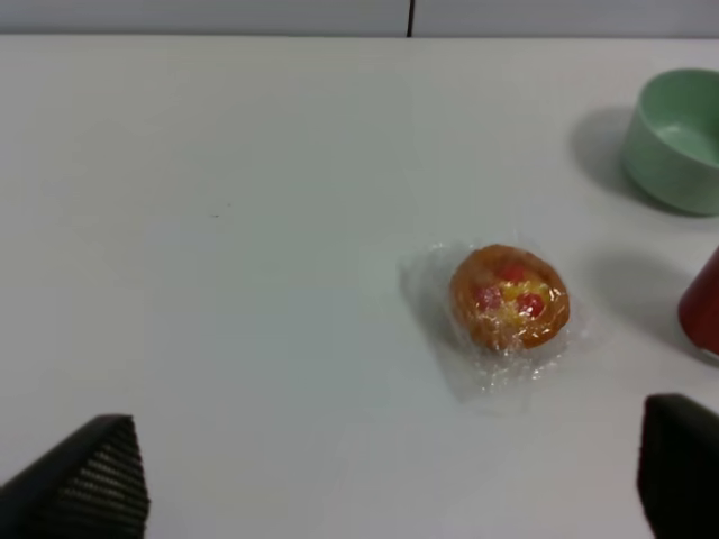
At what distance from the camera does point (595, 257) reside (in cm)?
49.8

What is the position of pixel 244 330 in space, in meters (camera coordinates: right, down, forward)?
(-0.074, 0.043, 0.445)

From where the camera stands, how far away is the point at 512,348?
0.433m

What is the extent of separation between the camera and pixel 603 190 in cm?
54.4

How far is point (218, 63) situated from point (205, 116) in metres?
0.078

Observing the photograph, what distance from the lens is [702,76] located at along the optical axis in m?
0.547

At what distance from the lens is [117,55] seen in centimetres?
63.7

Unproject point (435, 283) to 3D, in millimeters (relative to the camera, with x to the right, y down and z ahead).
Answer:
(54, 13, 477)

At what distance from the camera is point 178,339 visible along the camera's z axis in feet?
1.439

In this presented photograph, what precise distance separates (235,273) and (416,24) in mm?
327

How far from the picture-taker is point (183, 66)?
631mm

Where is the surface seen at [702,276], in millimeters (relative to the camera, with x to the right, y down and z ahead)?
(216, 7, 434)

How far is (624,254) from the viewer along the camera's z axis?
0.501 metres

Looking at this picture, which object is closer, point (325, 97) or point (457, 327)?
point (457, 327)

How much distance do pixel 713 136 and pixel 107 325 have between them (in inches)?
19.44

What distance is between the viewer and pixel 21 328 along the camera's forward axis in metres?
0.440

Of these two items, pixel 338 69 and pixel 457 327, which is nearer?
pixel 457 327

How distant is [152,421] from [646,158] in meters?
0.392

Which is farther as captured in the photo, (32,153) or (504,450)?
(32,153)

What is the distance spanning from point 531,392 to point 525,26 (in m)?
0.395

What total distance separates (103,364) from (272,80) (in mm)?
313
